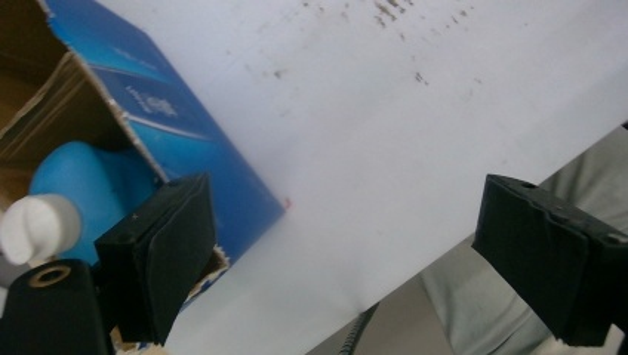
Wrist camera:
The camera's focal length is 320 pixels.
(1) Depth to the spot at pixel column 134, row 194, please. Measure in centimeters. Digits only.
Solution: 21
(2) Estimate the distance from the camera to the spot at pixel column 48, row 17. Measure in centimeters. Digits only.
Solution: 18
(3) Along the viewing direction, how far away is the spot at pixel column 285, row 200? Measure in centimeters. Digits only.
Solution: 35
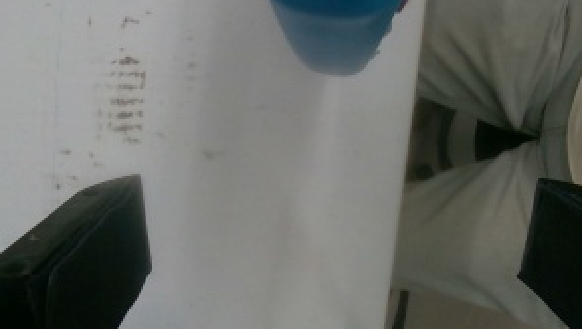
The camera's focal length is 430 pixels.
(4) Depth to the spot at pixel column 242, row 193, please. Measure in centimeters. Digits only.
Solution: 36
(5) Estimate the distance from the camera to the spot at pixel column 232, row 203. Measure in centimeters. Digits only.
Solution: 37
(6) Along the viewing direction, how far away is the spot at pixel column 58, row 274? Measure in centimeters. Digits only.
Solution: 6
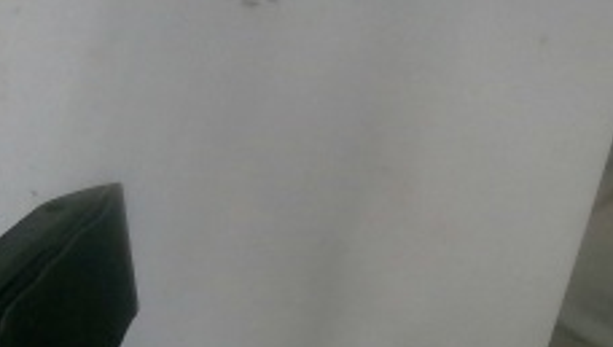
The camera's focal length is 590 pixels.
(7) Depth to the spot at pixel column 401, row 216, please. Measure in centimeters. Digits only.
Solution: 25
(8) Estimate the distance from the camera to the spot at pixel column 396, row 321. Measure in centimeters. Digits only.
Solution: 25
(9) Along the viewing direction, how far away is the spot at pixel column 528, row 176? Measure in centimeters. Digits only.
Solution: 24
